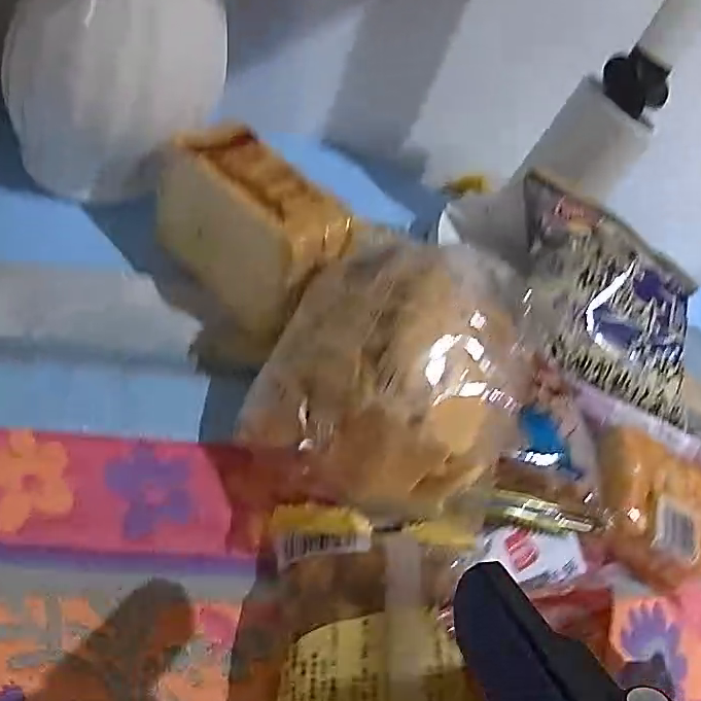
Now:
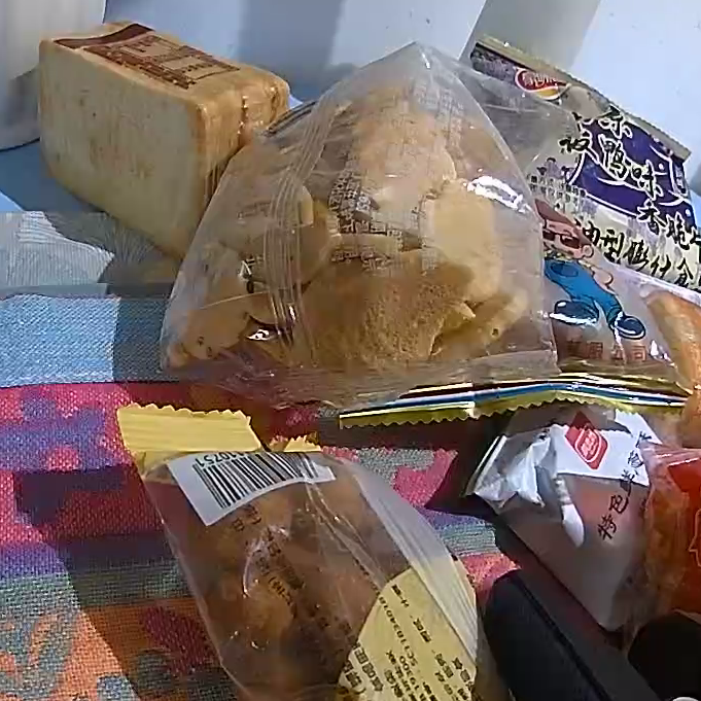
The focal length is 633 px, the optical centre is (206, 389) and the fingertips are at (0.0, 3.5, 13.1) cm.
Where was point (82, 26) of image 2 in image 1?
[202, 119]
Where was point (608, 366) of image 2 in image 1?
[549, 498]
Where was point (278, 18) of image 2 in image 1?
[365, 105]
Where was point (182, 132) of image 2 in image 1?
[274, 252]
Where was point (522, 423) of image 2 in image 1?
[473, 531]
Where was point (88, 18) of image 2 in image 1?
[206, 109]
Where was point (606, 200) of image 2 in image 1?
[605, 333]
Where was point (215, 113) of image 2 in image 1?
[302, 244]
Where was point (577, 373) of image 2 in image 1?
[523, 500]
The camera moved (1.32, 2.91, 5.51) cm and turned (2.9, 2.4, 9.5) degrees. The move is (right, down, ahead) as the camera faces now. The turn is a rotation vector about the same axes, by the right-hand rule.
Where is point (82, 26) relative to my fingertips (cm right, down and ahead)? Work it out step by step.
In image 1: (202, 119)
Lens distortion: too large to triangulate
Depth by eye ≈ 18.2 cm
Right of the camera ≈ -4.1 cm
Down from the camera ≈ -12.0 cm
Offset = (right, down, depth) - fingertips = (-4.1, -12.0, 18.2) - (0.0, 3.5, 13.1) = (-4.1, -15.5, 5.1) cm
Would the fingertips close on that exact spot? no
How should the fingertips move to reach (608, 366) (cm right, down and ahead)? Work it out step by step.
In image 1: (549, 498)
Lens distortion: too large to triangulate
Depth by eye ≈ 12.3 cm
Right of the camera ≈ 9.1 cm
Down from the camera ≈ -0.5 cm
Offset = (right, down, depth) - fingertips = (9.1, -0.5, 12.3) - (0.0, 3.5, 13.1) = (9.1, -4.0, -0.8) cm
Would the fingertips close on that exact spot? no
